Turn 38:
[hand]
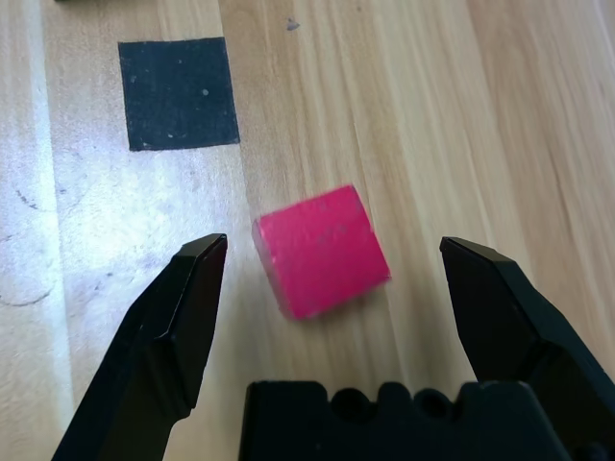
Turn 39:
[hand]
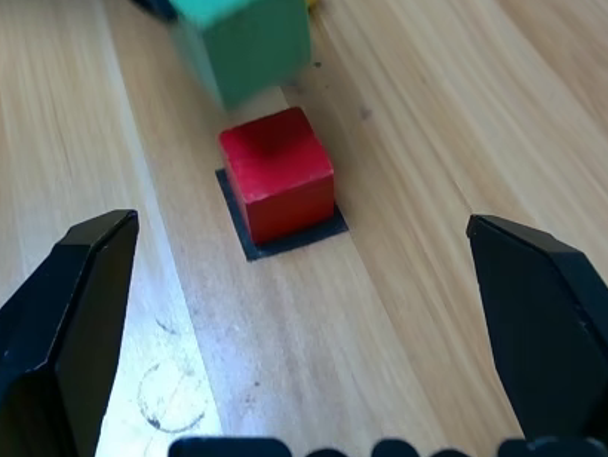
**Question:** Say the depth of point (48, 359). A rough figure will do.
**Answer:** around 78 mm

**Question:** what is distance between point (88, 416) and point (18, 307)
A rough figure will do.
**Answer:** around 21 mm

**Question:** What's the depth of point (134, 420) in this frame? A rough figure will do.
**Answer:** around 234 mm

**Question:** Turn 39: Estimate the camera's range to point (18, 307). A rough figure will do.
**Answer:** around 87 mm

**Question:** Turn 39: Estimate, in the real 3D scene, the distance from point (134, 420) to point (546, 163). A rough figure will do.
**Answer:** around 221 mm

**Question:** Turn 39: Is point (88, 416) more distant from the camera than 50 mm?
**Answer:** yep

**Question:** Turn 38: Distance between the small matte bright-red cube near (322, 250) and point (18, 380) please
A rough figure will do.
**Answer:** around 130 mm

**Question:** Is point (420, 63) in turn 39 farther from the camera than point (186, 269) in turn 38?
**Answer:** yep

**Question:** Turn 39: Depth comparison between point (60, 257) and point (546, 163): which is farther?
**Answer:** point (546, 163)

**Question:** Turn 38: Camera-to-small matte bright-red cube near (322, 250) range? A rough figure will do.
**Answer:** around 135 mm

